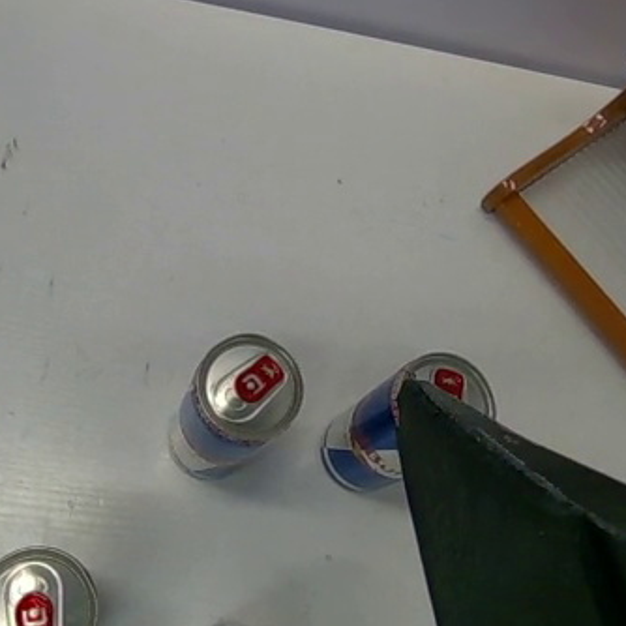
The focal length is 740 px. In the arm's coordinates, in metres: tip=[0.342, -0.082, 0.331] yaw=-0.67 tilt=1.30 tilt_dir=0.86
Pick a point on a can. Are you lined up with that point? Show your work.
Can: at (36, 598)
Where the gripper would land if it went straight down: (110, 546)
Error right in the image ~ -0.033 m
Error up in the image ~ -0.034 m
Image right, in the arm's axes = (cos(yaw), sin(yaw)) = (cos(-0.67), sin(-0.67)) = (0.784, -0.621)
Image up, in the arm's axes = (-sin(yaw), cos(yaw)) = (0.621, 0.784)
Move = error right * image right + error up * image up = -0.033 * (0.784, -0.621) + (-0.034) * (0.621, 0.784) = (-0.047, -0.006) m
Goal = tip + move = (0.342, -0.082) + (-0.047, -0.006) = (0.295, -0.088) m
Length of the move = sqrt((-0.047)**2 + (-0.006)**2) = 0.047 m
Lined up (within 0.02 m)? 0.047 >= 0.02, so no
